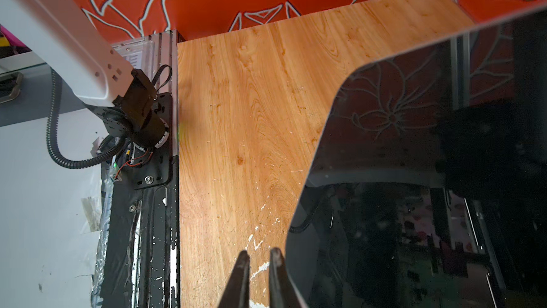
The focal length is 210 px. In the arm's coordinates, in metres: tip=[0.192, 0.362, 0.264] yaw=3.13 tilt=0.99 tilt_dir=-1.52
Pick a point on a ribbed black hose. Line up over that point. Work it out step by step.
Ribbed black hose: pixel (52, 139)
Spot straight below the gripper: (273, 265)
Offset right in the picture ≈ -0.287 m
Offset up in the picture ≈ 0.139 m
Picture right, in the arm's axes = (cos(yaw), sin(yaw)) = (cos(3.13), sin(3.13)) = (-1.000, 0.012)
Picture up, in the arm's axes = (-sin(yaw), cos(yaw)) = (-0.012, -1.000)
Move = offset right × picture right + offset up × picture up = -0.287 × (-1.000, 0.012) + 0.139 × (-0.012, -1.000) = (0.285, -0.142) m
New position = tip + move = (0.192, 0.362) + (0.285, -0.142) = (0.477, 0.220) m
Distance to move = √(0.285² + (-0.142)²) = 0.318 m
Lined up to begin with (within 0.02 m)? 0.318 ≥ 0.02, so no
